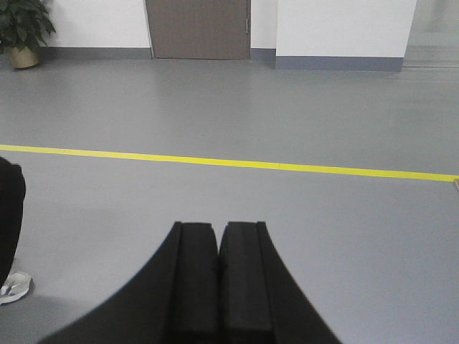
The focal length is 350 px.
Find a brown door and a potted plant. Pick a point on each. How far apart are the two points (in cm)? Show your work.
Brown door: pixel (197, 29), depth ≈ 316.8 cm
Potted plant: pixel (21, 29), depth ≈ 307.7 cm
Offset in the image plane ≈ 150.6 cm
Depth offset = 316.8 - 307.7 = 9.1 cm
Distance = sqrt(offset in the image plane^2 + depth offset^2) = sqrt(150.6^2 + 9.1^2) = 150.9 cm
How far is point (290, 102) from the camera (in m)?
2.352
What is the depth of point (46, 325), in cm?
107.0
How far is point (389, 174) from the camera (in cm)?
162.0
